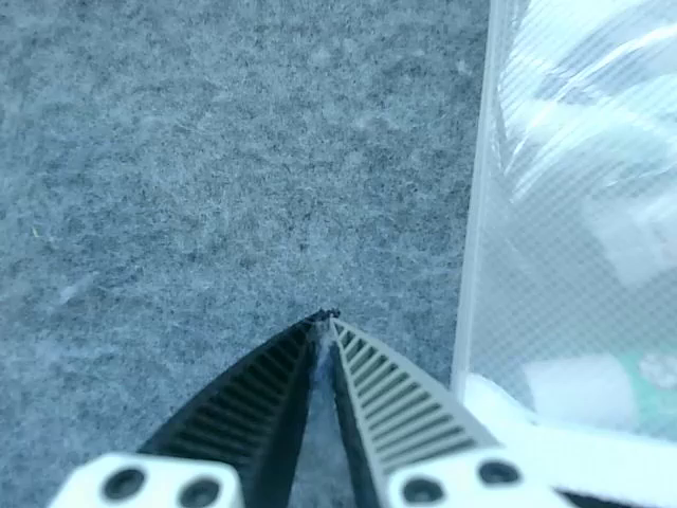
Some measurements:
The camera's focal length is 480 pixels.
### Work out how far the spot at pixel (287, 323) is from the camera's viewpoint.
roughly 13.8 cm

### Determine whether the spot at pixel (306, 137) or the spot at pixel (615, 372) is closer to the camera.
the spot at pixel (615, 372)

### So how far away from us is the spot at pixel (523, 298) in this picture?
roughly 12.8 cm

### So how far away from us is the spot at pixel (606, 66) in this picture?
roughly 13.1 cm

### Give me the depth of the spot at pixel (541, 380).
roughly 12.6 cm

### how far the spot at pixel (606, 66) from the spot at pixel (287, 323)
roughly 11.4 cm

### Could you work out the distance between the spot at pixel (306, 137) and the spot at pixel (26, 427)?
roughly 12.4 cm

### Report the depth value at the spot at pixel (26, 427).
roughly 14.8 cm

